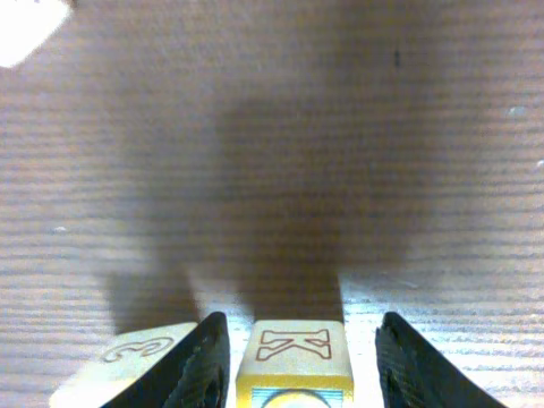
Measure how far the surface at 214,316 and the surface at 347,357 are from each other. Use centimeters. 3.6
Measure how far the surface at 0,91 and the surface at 426,229 are from each other. Use centimeters. 13.9
Measure how far the surface at 316,313 and the surface at 365,246 are from each other. Use centimeters. 2.7
Is distance camera to the surface at 426,229 smaller than 5 centimetres? (yes/no) no
Is the surface at 365,246 further away from the camera than the surface at 214,316? (yes/no) yes
is the surface at 347,357 closer than 12 centimetres to the camera
(yes/no) yes
Can you tell how far the surface at 330,41 is from the camera (centimeters)? 10.6
